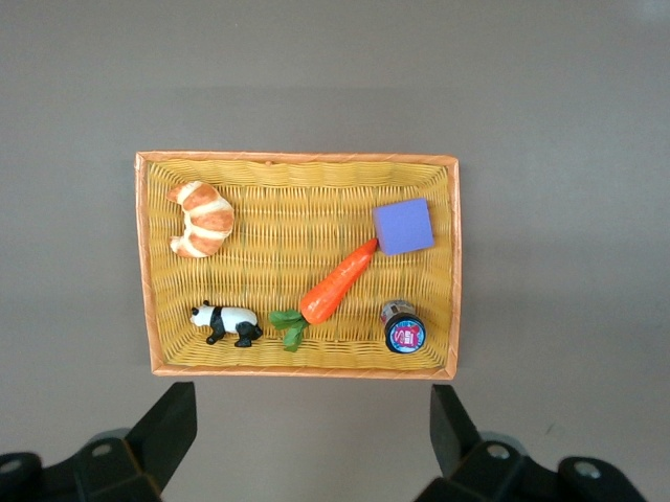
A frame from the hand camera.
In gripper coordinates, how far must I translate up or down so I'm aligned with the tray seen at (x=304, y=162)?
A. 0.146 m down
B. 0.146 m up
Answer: B
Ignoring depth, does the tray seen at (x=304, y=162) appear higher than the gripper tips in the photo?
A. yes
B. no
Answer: A
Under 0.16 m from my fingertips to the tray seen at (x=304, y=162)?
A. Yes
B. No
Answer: B
